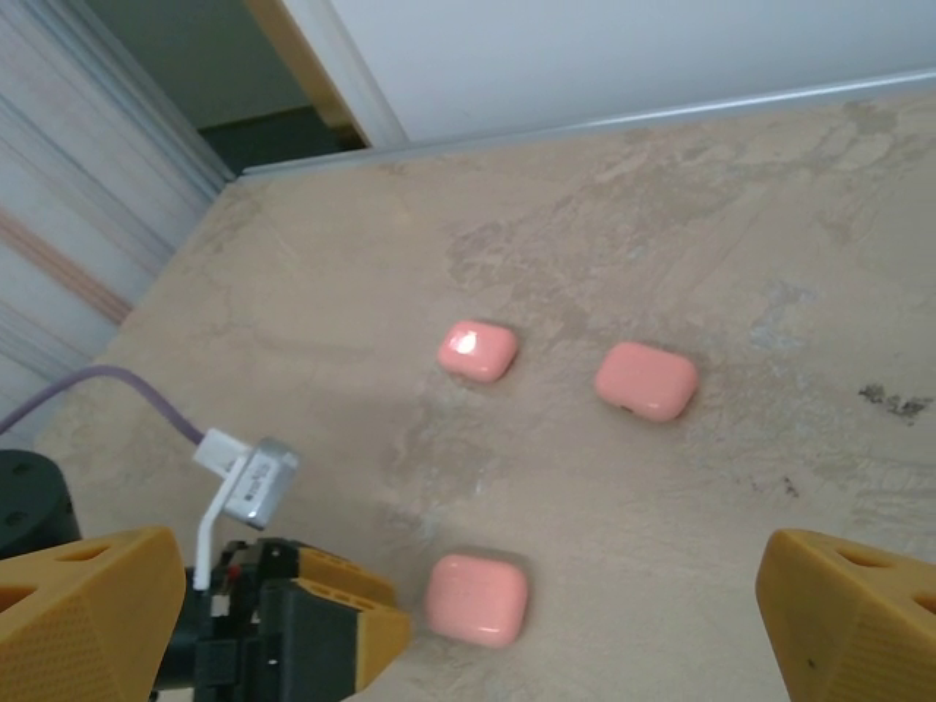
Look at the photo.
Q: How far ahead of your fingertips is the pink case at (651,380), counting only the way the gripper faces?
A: Roughly 9.5 in.
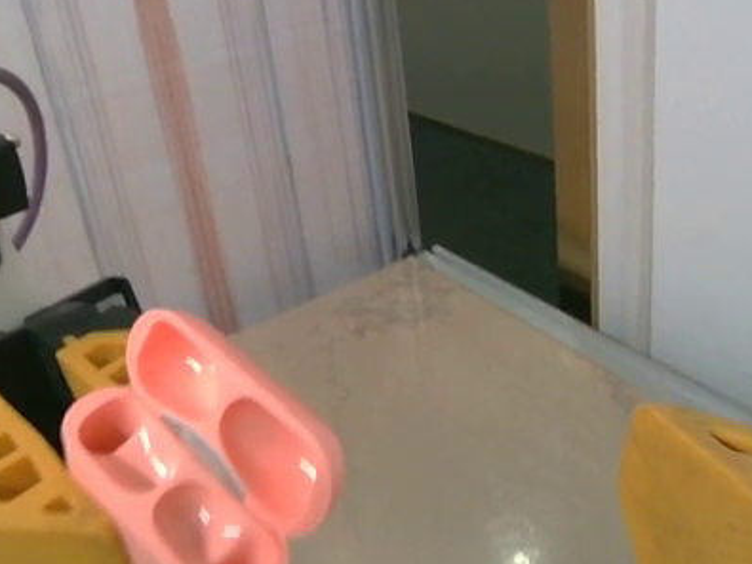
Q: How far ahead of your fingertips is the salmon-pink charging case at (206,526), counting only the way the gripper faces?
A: Roughly 1.2 in.
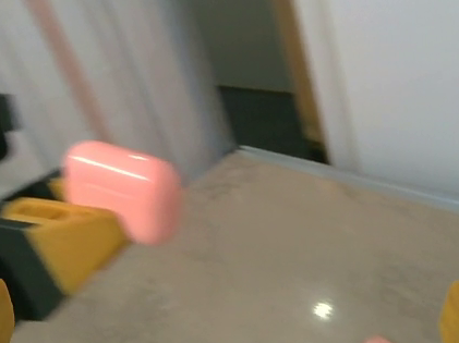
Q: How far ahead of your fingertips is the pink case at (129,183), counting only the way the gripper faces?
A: Roughly 3.7 in.
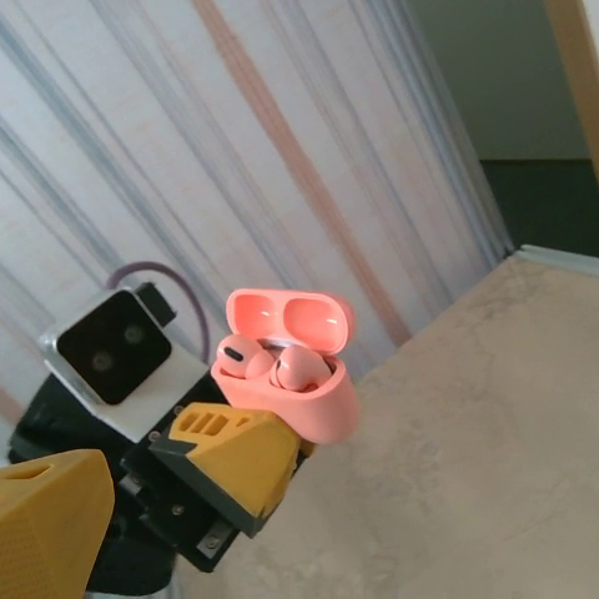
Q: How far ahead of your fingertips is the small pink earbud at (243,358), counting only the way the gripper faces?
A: Roughly 3.2 in.
